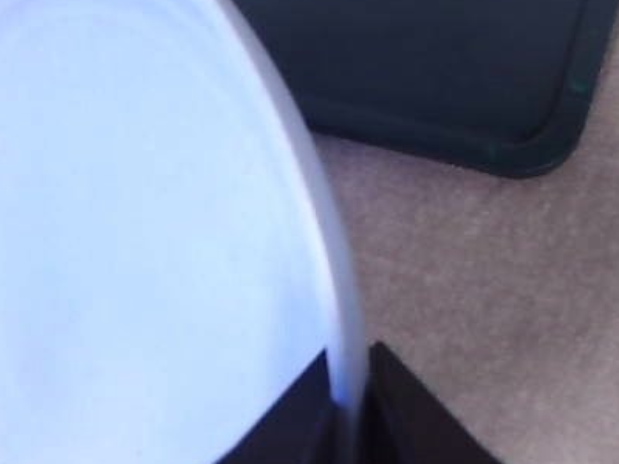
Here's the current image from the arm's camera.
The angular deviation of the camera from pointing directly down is 20 deg.
